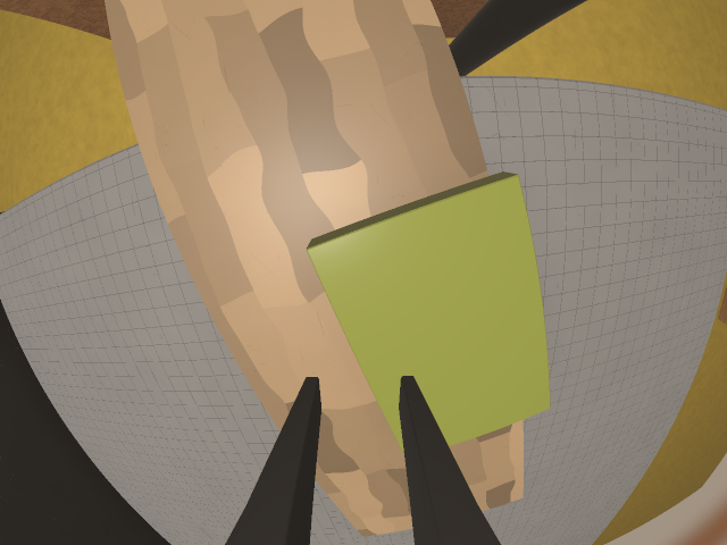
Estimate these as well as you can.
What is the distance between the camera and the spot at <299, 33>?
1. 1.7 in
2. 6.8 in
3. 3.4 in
2. 6.8 in
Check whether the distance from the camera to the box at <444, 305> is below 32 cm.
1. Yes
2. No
1. Yes
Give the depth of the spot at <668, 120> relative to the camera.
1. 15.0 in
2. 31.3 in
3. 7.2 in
3. 7.2 in
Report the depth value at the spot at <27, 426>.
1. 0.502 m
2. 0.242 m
2. 0.242 m
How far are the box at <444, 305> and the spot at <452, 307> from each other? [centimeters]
0.5 cm
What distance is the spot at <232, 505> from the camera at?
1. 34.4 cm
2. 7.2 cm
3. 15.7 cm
1. 34.4 cm
